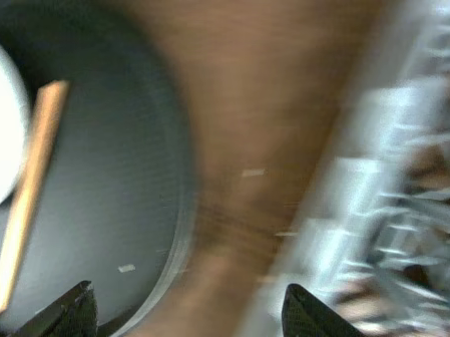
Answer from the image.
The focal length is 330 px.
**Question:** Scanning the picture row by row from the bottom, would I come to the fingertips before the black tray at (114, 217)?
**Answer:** yes

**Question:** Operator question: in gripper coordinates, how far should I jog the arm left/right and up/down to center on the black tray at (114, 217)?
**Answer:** left by 6.5 cm; down by 8.4 cm

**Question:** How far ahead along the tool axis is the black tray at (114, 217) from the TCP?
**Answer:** roughly 18.6 cm

